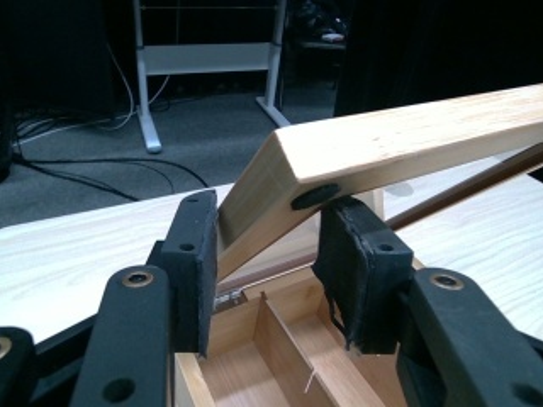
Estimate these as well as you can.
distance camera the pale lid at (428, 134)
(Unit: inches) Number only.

3.5

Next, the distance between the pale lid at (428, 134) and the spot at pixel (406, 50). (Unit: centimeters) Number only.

167.3

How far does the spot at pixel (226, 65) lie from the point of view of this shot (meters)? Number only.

2.014

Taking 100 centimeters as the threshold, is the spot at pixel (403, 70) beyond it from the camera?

Yes.

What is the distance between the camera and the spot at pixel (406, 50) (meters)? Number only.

1.558

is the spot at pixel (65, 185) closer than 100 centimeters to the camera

No.

